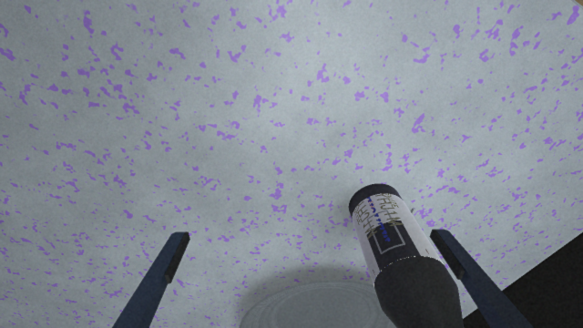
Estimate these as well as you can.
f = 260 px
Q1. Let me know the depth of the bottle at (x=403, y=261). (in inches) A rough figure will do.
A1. 6

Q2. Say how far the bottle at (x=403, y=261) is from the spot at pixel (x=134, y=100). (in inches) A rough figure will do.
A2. 8

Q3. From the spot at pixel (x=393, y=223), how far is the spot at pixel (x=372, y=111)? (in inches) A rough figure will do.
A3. 3

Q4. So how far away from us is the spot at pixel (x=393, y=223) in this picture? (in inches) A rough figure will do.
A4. 7

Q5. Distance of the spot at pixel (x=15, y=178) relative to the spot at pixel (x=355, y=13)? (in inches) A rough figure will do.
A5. 12

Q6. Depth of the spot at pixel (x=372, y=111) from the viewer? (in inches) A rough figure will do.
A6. 8

